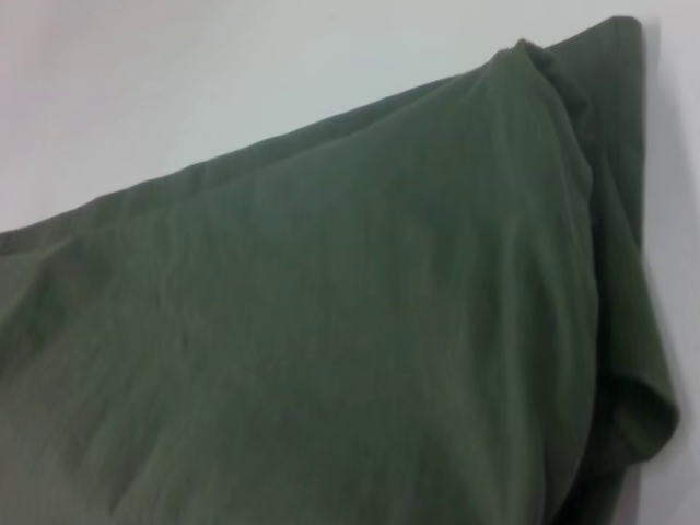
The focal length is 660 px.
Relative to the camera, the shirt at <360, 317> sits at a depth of 299 millimetres.
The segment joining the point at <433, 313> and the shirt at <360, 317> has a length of 38 millimetres.
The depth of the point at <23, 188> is 606 millimetres.
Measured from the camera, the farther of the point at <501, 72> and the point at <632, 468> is the point at <501, 72>.
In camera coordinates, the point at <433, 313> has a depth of 275 millimetres.
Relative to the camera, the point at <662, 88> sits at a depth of 265 millimetres.
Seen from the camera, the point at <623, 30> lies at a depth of 288 millimetres.
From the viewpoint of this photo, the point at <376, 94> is 364 millimetres away.
